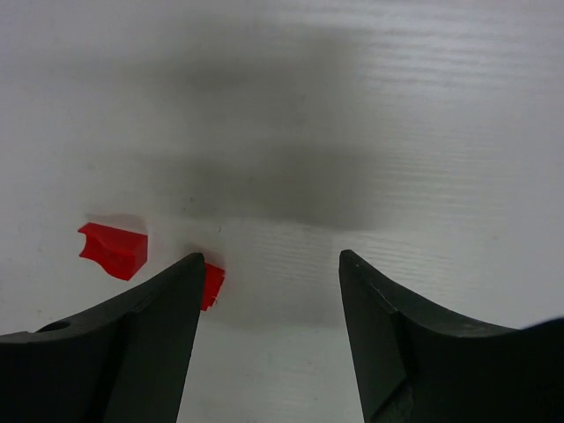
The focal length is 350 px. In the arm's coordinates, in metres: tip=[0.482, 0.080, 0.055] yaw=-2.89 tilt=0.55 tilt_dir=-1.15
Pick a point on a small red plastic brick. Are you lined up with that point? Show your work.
Small red plastic brick: at (116, 248)
Spot straight below the gripper: (277, 239)
Gap right in the image ≈ -0.076 m
Gap up in the image ≈ -0.002 m
Image right, in the arm's axes = (cos(yaw), sin(yaw)) = (cos(-2.89), sin(-2.89)) = (-0.969, -0.249)
Image up, in the arm's axes = (-sin(yaw), cos(yaw)) = (0.249, -0.969)
Move = gap right × image right + gap up × image up = -0.076 × (-0.969, -0.249) + (-0.002) × (0.249, -0.969) = (0.073, 0.021) m
Target = tip + move = (0.482, 0.080) + (0.073, 0.021) = (0.555, 0.101) m
Distance to move = √(0.073² + 0.021²) = 0.076 m
Lined up (within 0.02 m)? 0.076 ≥ 0.02, so no
